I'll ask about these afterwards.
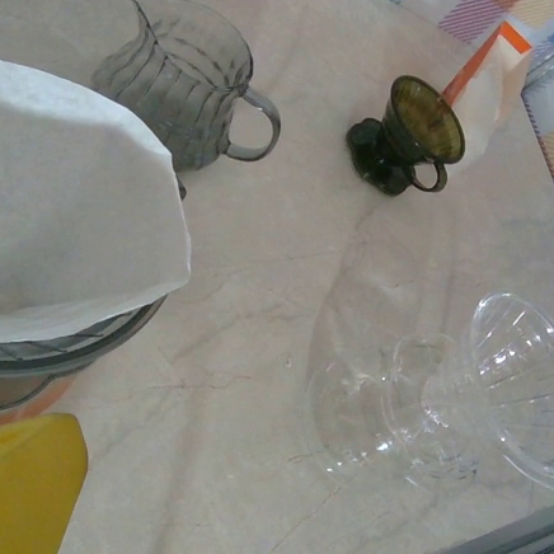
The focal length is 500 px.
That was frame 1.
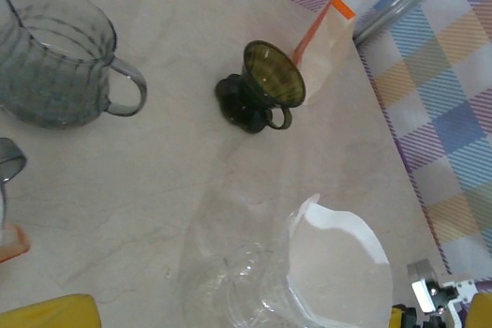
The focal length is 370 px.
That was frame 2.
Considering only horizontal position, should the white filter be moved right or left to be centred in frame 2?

left

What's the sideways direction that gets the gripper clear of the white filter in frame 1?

right

